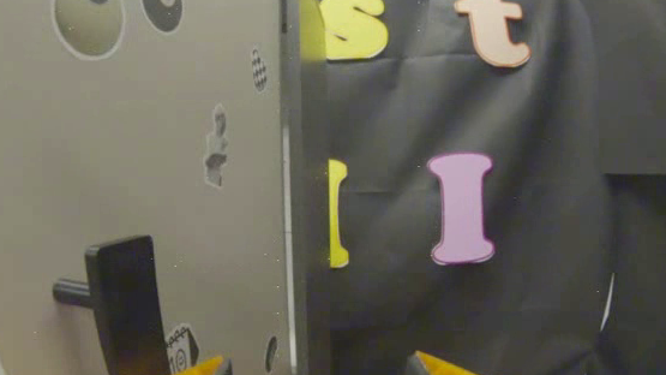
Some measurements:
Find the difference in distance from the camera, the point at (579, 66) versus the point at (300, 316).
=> 0.434 metres
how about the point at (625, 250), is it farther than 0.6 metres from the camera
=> Yes
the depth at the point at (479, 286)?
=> 0.948 metres
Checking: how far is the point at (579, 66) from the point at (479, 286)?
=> 0.738 metres
